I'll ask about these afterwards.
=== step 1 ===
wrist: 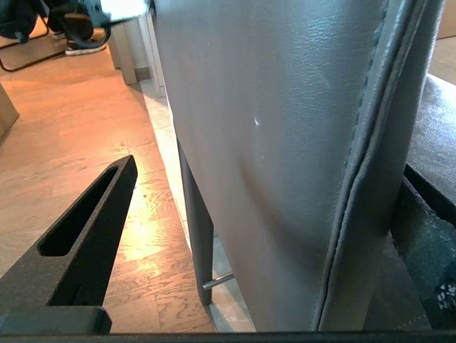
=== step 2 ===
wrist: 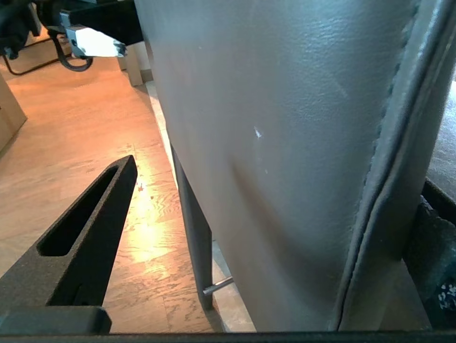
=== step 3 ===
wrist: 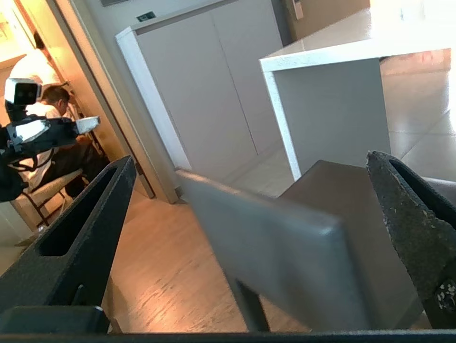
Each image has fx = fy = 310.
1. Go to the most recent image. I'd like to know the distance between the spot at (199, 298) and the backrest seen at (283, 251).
Just about 110 cm.
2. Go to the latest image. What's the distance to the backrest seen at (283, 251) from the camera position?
Looks like 37 cm.
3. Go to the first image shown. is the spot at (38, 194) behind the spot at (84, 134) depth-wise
no
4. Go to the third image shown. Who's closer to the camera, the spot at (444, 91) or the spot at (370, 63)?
The spot at (370, 63) is closer.
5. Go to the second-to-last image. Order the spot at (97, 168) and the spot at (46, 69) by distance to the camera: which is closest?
It looks like the spot at (97, 168) is nearer.
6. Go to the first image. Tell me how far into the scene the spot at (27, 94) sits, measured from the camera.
Roughly 178 cm from the viewpoint.
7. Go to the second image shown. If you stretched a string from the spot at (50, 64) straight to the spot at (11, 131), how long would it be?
About 97 cm apart.
